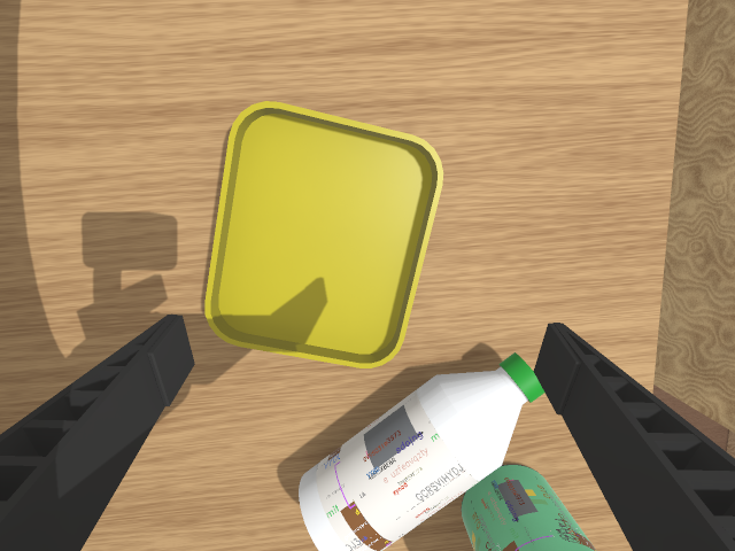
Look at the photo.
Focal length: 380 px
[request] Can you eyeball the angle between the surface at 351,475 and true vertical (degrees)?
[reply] 33
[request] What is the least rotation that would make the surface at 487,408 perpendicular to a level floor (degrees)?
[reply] 48
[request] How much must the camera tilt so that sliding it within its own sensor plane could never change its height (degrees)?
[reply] 12
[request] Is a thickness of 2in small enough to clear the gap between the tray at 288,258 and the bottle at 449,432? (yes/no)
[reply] No.
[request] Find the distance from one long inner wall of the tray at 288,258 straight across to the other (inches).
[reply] 5
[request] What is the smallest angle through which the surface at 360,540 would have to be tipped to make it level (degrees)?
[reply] 0
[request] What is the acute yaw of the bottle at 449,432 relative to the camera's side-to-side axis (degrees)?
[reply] 38
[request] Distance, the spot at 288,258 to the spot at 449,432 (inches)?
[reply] 6
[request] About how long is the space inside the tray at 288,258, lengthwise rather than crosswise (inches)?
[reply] 6
